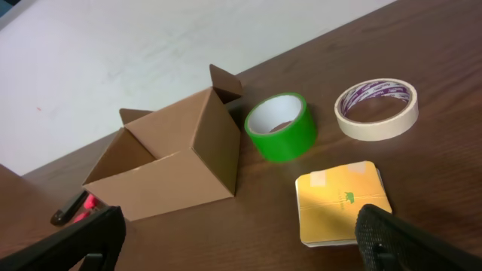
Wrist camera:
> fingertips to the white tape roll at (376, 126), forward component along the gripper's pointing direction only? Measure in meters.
0.177 m
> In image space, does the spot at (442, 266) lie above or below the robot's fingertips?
below
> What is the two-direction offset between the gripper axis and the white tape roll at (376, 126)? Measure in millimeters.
150 mm to the right / 32 mm down
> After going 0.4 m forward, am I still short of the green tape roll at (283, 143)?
no
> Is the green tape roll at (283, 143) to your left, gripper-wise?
no
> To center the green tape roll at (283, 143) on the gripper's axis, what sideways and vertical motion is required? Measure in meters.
0.054 m to the right / 0.065 m down
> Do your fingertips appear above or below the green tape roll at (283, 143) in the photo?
below
